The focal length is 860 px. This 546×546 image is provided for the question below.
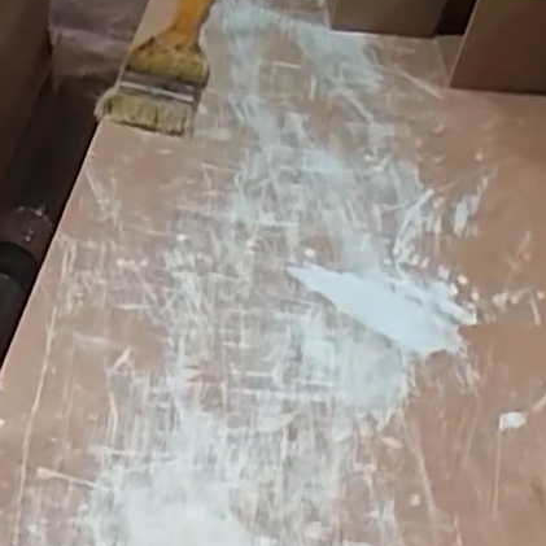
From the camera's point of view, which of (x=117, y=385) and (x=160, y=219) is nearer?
(x=117, y=385)

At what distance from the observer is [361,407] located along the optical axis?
61.2 centimetres

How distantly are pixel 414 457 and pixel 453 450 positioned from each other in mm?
28

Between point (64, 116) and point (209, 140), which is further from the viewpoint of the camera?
point (64, 116)

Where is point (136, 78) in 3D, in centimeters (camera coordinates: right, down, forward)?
(-12.6, -18.0, 78.3)

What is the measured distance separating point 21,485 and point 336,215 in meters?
0.342

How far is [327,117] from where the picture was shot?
80.6cm

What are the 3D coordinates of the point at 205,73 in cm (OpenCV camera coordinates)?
(-6.5, -18.8, 80.5)

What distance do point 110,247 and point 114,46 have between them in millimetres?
1422

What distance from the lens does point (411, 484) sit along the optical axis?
1.914 feet

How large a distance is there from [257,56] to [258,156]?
144 mm

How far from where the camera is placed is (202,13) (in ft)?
2.910

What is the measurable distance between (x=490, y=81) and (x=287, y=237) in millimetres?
309

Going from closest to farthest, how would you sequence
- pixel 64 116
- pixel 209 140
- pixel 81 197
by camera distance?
pixel 81 197, pixel 209 140, pixel 64 116

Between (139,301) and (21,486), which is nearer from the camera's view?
(21,486)

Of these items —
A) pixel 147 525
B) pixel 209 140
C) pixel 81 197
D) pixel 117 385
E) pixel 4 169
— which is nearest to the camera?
pixel 147 525

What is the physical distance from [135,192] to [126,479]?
0.835ft

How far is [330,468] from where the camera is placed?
1.900ft

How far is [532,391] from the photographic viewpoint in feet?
2.139

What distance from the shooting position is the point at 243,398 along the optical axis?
0.599 m

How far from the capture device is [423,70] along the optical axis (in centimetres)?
87.0

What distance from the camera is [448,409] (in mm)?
625

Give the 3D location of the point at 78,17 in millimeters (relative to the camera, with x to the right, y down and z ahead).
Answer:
(-464, -608, 2004)
